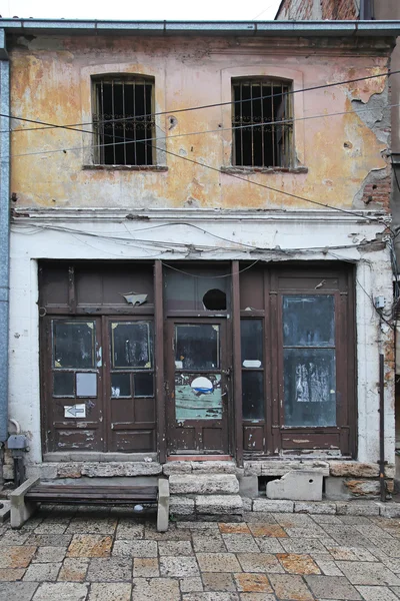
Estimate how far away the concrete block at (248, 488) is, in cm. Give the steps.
Opposite edges: (251, 475), (251, 498)
True span ≈ 32.3 cm
Apparent span = 498 - 475 = 23 px
Focal length ≈ 470 px
Distance from the camera = focal length · true span / apparent span = 470 · 32.3 / 23 = 660.0 cm
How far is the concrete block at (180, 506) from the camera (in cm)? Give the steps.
Opposite edges: (169, 506), (194, 506)
True span ≈ 30.8 cm
Apparent span = 194 - 169 = 25 px
Distance from the camera = focal length · true span / apparent span = 470 · 30.8 / 25 = 579.0 cm
